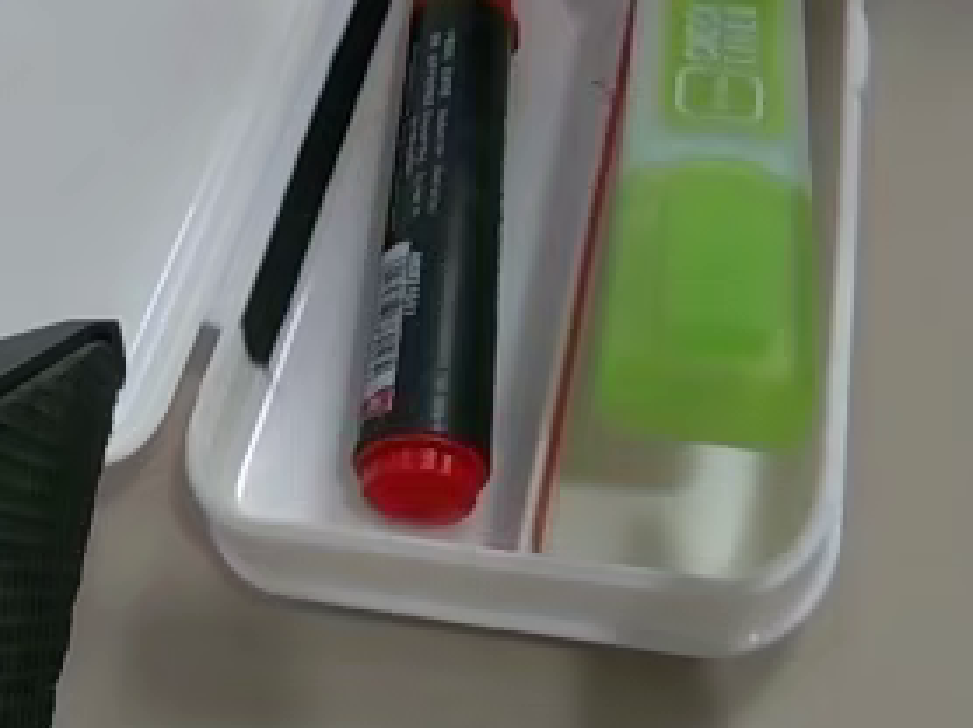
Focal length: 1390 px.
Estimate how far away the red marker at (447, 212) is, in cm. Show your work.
Real span ~ 1.8 cm
Edge pixels: (390, 209), (502, 216)
Span in pixels = sqrt((502 - 390)**2 + (216 - 209)**2) = 112 px
Distance from the camera = focal length * real span / span in pixels = 1390 * 1.8 / 112 = 22.3 cm
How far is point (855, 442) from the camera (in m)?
0.200
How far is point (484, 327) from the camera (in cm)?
21.3
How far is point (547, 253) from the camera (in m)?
0.233
